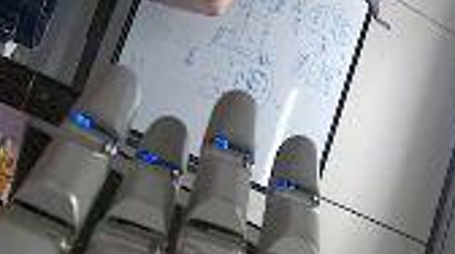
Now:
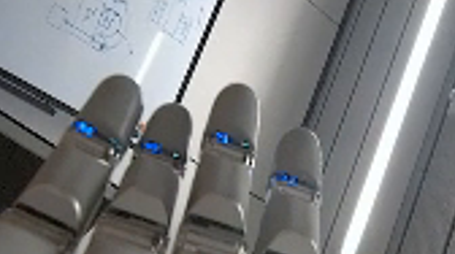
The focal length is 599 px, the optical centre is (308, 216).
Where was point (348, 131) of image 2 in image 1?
out of view
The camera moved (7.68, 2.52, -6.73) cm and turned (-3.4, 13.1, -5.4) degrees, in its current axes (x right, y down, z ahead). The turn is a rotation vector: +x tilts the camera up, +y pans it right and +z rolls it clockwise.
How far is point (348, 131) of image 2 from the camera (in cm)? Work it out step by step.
Same point in image 1: out of view, so can't triangulate
Depth by eye ≈ 249.6 cm
